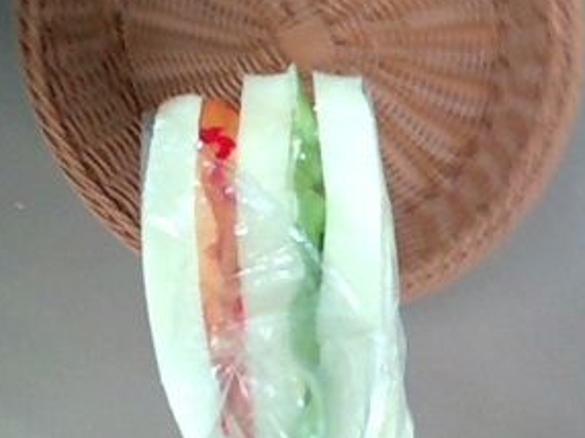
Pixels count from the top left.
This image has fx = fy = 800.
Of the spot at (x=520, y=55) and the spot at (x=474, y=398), the spot at (x=474, y=398) is lower.
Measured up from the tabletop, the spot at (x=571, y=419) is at 0 inches.
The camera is 18 inches above the tabletop.
